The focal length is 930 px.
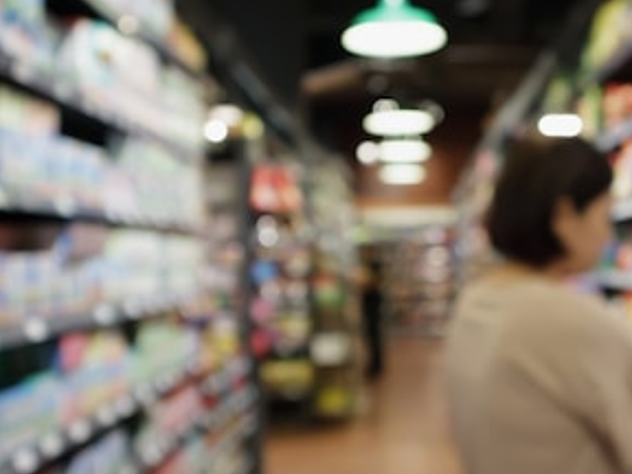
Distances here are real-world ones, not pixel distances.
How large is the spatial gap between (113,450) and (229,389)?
2.27m

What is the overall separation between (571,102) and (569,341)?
4.69 meters

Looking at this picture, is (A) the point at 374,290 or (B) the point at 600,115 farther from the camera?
(A) the point at 374,290

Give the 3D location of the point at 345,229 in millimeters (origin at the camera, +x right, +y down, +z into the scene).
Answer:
(473, -120, 14495)

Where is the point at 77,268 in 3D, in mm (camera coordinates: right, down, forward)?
(-832, 113, 3454)

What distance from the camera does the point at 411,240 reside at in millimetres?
22189

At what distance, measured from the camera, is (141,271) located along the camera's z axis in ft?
13.8

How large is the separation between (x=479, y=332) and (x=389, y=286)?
20813 mm

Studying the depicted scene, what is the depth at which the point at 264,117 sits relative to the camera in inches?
315

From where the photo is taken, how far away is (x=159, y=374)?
445 centimetres

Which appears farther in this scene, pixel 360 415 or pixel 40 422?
pixel 360 415

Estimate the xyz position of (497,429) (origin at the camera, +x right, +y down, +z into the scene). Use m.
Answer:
(0.34, 0.36, 1.71)

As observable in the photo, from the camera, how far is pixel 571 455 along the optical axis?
65.3 inches

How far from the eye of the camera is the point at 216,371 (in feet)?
19.1

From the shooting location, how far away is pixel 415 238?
72.5 ft

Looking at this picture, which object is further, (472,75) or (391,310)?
(391,310)

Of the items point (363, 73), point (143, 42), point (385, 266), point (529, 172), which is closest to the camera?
point (529, 172)

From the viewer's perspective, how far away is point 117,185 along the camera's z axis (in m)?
3.90

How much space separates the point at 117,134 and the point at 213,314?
2215mm

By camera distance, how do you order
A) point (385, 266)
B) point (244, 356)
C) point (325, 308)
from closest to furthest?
point (244, 356) → point (325, 308) → point (385, 266)

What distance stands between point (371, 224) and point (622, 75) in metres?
16.9

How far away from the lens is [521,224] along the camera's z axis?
5.74ft

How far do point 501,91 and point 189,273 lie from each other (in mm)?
14274
